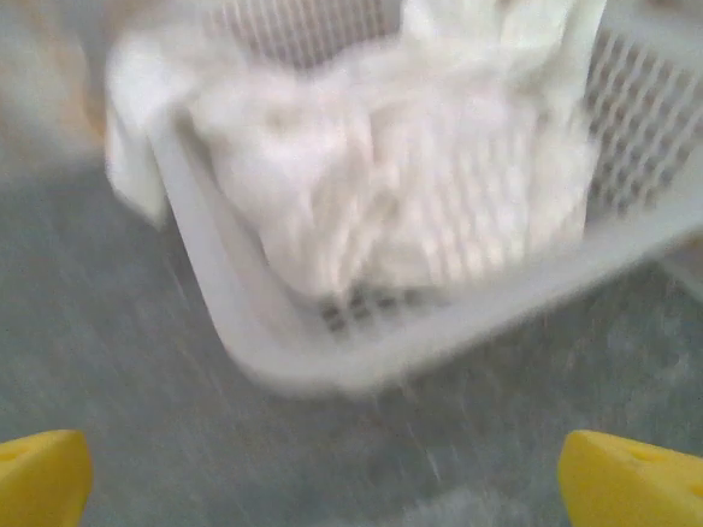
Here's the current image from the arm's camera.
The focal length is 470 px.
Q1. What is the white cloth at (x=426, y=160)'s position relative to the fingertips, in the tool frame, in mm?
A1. 52 right, 21 up and 171 forward

